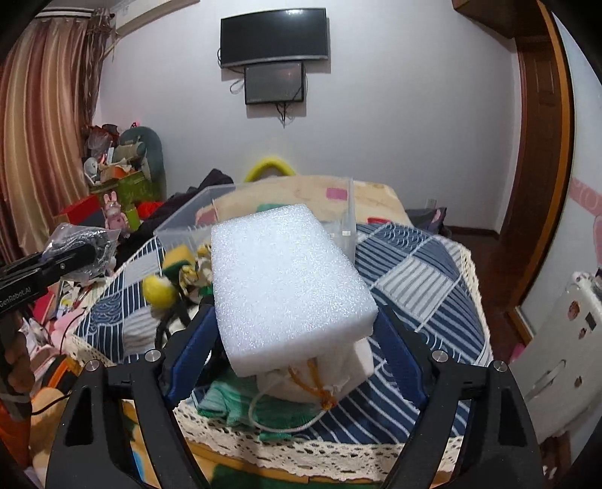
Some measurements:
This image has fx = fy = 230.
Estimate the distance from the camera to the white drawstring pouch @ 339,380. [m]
It's 0.132 m away.
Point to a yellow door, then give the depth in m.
I can't find the yellow door in this picture.
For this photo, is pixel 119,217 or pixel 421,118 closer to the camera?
It's pixel 119,217.
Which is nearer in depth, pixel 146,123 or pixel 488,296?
I'd say pixel 488,296.
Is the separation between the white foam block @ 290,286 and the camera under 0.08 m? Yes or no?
No
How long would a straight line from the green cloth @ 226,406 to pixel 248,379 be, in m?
0.028 m
